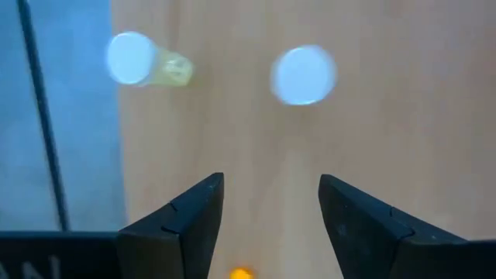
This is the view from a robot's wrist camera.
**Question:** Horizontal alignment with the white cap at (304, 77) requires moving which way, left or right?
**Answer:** Right

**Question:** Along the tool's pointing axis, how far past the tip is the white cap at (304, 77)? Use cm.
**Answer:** Around 2.0 cm

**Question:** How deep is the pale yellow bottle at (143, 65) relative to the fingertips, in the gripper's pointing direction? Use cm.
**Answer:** Around 4.0 cm

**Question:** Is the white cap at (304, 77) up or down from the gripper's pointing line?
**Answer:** Up

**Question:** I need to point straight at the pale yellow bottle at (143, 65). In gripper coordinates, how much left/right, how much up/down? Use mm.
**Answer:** 66 mm left and 48 mm up

